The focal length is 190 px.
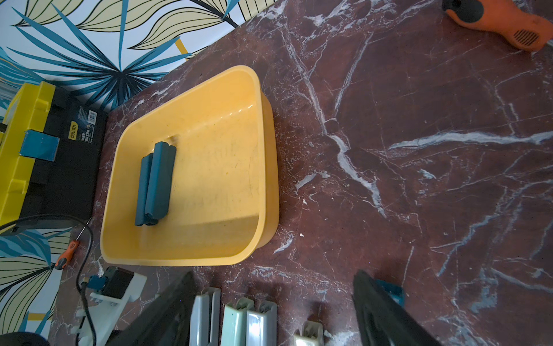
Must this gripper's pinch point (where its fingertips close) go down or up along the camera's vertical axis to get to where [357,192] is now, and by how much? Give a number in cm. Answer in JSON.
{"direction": "up", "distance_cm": 2.6}

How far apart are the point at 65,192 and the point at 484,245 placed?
80.0cm

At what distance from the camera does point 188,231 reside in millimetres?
349

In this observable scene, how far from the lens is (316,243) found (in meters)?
0.244

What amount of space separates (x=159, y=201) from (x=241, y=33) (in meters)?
0.360

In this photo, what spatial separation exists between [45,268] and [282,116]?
0.813m

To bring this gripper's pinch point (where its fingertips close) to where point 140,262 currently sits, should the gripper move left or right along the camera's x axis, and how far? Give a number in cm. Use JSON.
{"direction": "left", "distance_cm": 19.3}

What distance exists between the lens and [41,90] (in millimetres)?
508

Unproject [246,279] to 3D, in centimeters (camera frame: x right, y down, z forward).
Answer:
(-3.7, 14.6, 28.0)

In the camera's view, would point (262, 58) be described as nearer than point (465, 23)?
No

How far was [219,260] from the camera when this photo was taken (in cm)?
22.0

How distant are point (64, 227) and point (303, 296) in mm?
705

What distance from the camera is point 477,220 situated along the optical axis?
0.181m

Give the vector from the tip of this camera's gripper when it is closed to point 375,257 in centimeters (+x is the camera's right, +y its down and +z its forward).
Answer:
(11.3, 3.8, 11.7)

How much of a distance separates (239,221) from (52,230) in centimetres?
69.4

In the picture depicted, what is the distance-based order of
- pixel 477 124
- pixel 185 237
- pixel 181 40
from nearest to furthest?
1. pixel 477 124
2. pixel 185 237
3. pixel 181 40

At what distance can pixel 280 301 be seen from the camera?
24.9 centimetres

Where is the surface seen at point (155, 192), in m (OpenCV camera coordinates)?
(-0.223, 0.039, 0.372)

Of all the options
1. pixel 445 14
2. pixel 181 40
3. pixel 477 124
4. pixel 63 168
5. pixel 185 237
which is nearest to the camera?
pixel 477 124

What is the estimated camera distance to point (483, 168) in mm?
187

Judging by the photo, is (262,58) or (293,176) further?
(262,58)

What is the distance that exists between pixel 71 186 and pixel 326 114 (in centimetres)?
67.0

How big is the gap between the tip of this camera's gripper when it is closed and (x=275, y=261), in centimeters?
18.1

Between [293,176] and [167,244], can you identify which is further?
[167,244]

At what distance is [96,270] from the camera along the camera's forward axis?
0.474 metres

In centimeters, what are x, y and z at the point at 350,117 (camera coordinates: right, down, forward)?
(10.5, -6.5, 25.9)

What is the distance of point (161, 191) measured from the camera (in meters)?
0.381
